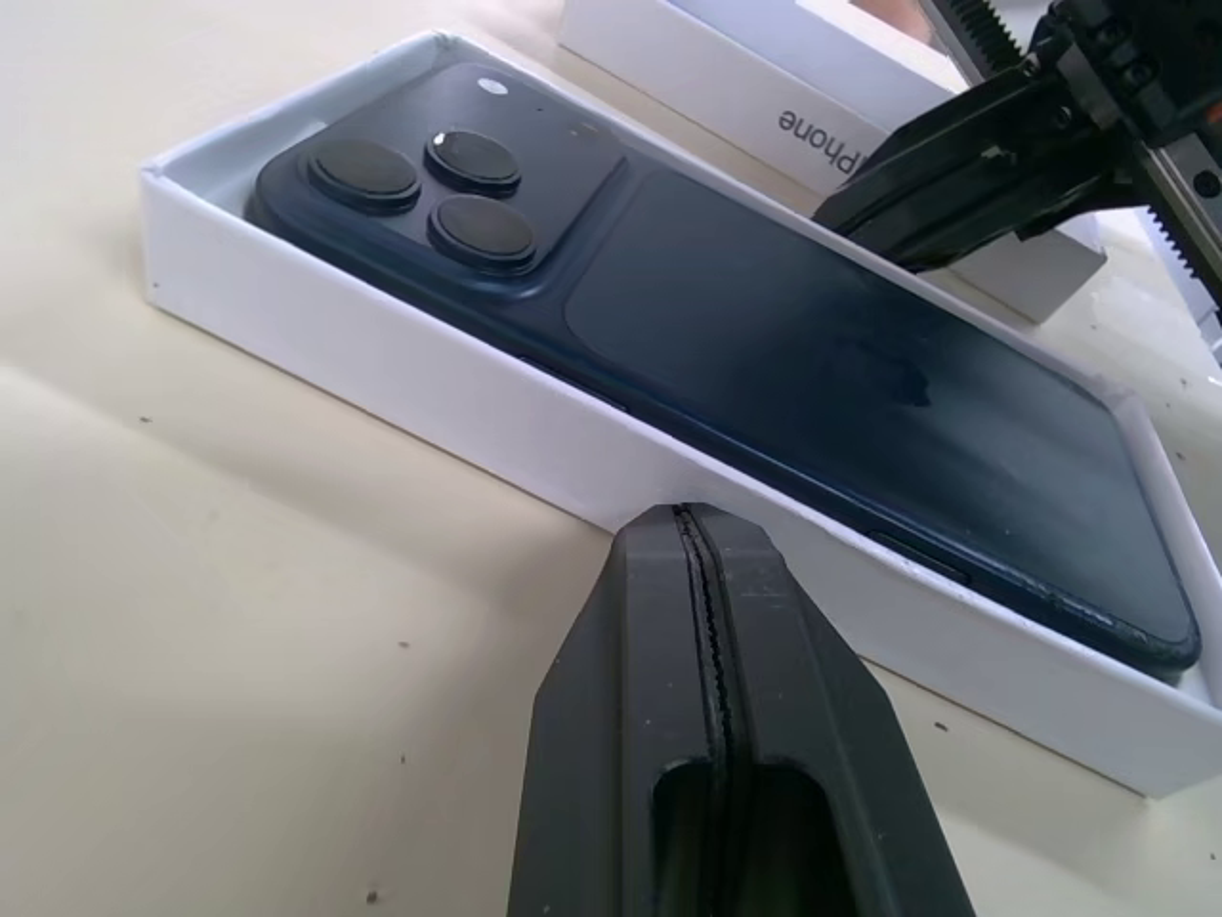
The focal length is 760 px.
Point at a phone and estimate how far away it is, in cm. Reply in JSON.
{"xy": [485, 201], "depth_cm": 10.9}
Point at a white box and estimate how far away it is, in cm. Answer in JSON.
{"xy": [222, 276], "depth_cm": 9.8}
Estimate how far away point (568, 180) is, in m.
0.130
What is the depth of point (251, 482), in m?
0.093
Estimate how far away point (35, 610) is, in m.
0.078
